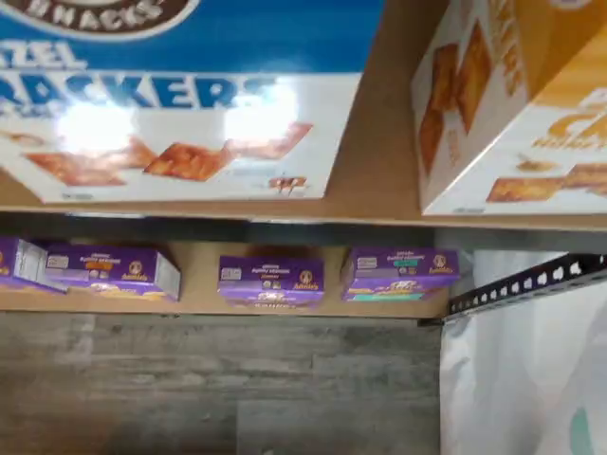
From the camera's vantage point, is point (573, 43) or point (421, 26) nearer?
point (573, 43)

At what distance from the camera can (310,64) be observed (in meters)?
0.163

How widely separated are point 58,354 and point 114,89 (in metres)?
0.912

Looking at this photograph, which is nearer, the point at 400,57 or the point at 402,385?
the point at 400,57

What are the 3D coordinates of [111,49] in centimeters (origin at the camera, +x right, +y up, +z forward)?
(-5.4, 5.0, 15.4)

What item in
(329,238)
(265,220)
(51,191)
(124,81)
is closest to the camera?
(124,81)

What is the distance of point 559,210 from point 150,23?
0.225 m

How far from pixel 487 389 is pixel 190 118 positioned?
861mm

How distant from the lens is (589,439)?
27.92 inches

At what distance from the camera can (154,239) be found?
0.348 meters

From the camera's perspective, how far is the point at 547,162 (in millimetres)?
219

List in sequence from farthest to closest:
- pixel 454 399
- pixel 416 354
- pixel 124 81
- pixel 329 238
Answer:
1. pixel 416 354
2. pixel 454 399
3. pixel 329 238
4. pixel 124 81

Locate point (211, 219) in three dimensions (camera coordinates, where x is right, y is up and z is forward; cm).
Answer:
(-5.4, 1.0, 30.9)

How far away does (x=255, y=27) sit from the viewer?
5.71 inches

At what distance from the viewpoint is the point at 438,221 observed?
30.1 cm

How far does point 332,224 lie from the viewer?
1.021ft

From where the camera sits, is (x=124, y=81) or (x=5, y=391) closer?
(x=124, y=81)

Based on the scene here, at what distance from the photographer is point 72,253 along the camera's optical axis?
2.415 ft

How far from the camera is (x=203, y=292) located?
3.072 feet

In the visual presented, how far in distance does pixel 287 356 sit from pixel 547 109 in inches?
33.84

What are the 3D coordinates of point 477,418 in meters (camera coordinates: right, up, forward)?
(0.265, -0.288, 0.918)

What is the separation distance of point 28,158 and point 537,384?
2.881ft

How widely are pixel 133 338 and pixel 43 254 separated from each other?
9.48 inches
